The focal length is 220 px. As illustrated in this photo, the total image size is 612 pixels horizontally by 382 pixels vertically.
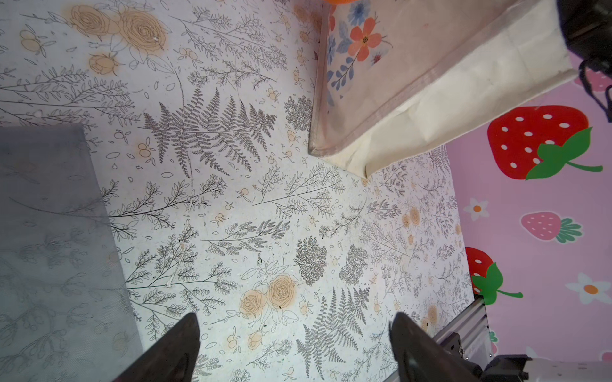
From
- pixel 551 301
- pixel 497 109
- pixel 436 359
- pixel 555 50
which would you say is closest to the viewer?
pixel 436 359

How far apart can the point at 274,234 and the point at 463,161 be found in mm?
638

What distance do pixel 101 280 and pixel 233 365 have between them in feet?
0.487

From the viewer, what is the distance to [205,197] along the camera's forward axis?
0.769 ft

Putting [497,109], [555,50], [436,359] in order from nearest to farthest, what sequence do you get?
[436,359] < [555,50] < [497,109]

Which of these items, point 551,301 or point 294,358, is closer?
point 294,358

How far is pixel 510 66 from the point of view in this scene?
22.3cm

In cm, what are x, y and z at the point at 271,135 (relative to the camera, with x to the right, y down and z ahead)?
(-4.8, -7.1, 29.8)

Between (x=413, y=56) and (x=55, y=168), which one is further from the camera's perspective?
(x=413, y=56)

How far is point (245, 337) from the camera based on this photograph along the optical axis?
0.762ft

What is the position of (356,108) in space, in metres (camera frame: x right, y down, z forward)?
(0.063, -0.096, 0.275)

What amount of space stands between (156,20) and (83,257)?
0.237 meters

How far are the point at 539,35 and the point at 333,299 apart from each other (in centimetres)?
33.7

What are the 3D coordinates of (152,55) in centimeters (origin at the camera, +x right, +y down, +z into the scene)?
(-16.4, -13.6, 22.9)

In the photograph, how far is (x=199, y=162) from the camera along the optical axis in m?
0.237

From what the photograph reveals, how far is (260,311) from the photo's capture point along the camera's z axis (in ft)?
0.811

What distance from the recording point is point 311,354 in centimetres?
27.6

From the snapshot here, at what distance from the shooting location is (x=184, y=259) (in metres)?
0.212

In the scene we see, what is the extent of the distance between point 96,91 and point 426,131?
0.371 m

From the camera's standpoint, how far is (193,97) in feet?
0.808

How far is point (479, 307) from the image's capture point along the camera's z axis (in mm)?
586

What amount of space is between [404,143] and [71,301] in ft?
1.298

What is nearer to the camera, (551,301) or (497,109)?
(497,109)
